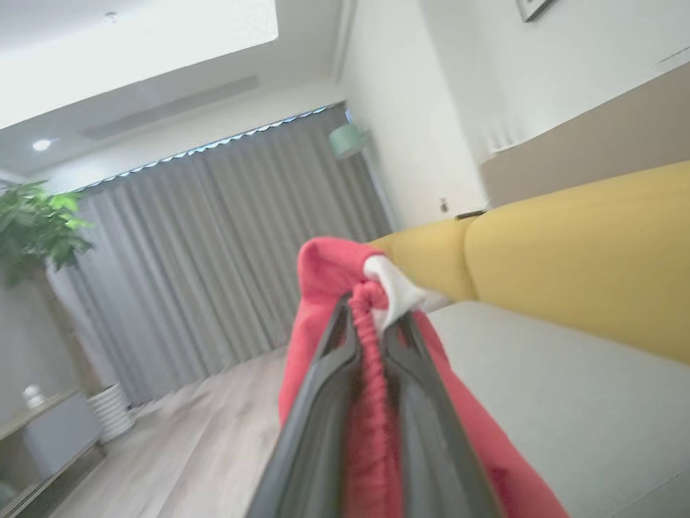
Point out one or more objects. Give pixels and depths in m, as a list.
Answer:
- bright ceiling panel [90, 57]: 2.363 m

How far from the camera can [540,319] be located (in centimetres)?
100.1

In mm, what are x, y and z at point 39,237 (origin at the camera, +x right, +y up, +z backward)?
(-2099, 150, -2491)

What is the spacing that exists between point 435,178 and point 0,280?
307.4cm

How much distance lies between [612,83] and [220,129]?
3.164 meters

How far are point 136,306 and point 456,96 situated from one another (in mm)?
3222

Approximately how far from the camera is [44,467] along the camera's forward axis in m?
1.843

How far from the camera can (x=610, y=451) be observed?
0.466 metres

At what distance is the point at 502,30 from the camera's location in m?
1.605

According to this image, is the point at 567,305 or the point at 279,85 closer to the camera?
the point at 567,305

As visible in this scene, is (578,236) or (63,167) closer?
(578,236)

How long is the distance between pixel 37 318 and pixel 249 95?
8.340 feet

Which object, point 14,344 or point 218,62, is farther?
point 218,62

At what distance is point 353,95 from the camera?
324.5 cm

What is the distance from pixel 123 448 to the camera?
7.691ft

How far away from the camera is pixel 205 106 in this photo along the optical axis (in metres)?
3.343

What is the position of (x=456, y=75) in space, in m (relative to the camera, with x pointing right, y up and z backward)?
(0.551, 0.906, -1.718)

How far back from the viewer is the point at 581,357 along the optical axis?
0.714 m
